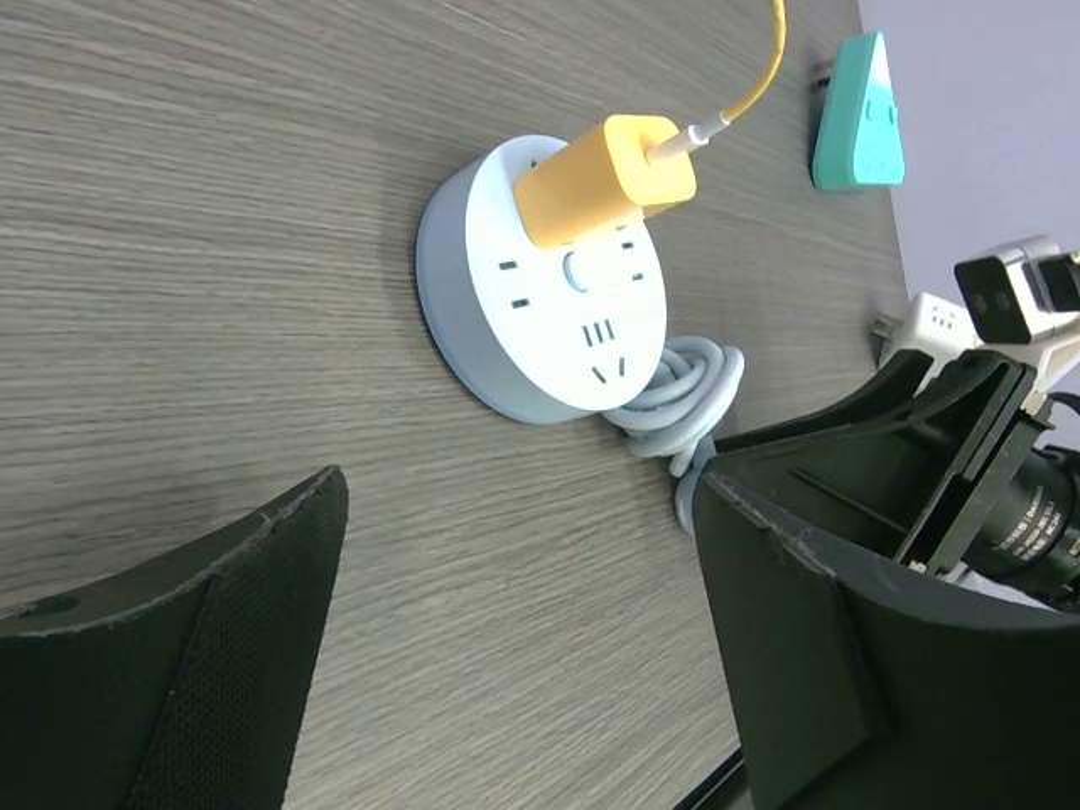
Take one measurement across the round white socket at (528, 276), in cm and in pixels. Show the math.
Real size ≈ 9.9 cm
Edge pixels: (441, 188), (639, 390)
Size in the image = √((639 - 441)² + (390 - 188)²) = 283 px
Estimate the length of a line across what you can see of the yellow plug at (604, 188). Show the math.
Real size ≈ 2.8 cm
Edge pixels: (586, 133), (617, 225)
Size in the image = √((617 - 586)² + (225 - 133)²) = 97 px
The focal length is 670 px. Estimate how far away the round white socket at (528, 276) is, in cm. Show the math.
Distance = focal length · real size / size in the image = 670 · 9.9 / 283 = 23.4 cm
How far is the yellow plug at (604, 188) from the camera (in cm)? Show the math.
Distance = focal length · real size / size in the image = 670 · 2.8 / 97 = 19.3 cm
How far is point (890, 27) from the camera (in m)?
0.698
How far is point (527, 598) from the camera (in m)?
0.237
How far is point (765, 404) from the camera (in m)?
0.396
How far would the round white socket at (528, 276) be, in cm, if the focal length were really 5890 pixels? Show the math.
Distance = focal length · real size / size in the image = 5890 · 9.9 / 283 = 206.0 cm
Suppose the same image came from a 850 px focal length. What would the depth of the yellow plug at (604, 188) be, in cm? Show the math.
Distance = focal length · real size / size in the image = 850 · 2.8 / 97 = 24.5 cm
